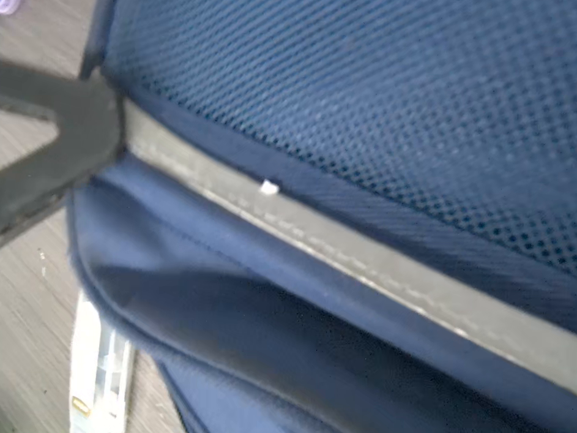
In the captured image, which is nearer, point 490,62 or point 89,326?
point 490,62

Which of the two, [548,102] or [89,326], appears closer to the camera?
[548,102]

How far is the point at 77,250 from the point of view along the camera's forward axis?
0.105 meters

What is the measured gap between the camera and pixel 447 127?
6.4 centimetres

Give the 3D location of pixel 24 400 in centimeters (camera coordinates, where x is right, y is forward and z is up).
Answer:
(-21.5, 34.1, -14.3)

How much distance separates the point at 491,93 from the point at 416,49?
0.043ft

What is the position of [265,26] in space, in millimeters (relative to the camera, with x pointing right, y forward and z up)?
(-4, 80, 33)

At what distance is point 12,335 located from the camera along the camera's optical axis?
348mm

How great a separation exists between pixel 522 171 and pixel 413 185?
0.053 ft

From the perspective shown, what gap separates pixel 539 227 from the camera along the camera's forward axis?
0.059 metres

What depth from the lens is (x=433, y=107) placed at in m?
0.065

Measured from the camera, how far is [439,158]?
0.213 ft

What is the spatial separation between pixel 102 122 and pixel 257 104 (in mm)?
32

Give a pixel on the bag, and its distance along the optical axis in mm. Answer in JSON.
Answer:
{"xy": [511, 70], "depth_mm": 60}

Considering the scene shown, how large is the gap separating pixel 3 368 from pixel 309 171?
1.294 feet

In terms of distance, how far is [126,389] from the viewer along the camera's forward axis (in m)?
0.271

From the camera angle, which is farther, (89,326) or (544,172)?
(89,326)

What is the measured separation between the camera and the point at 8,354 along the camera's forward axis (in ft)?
1.153
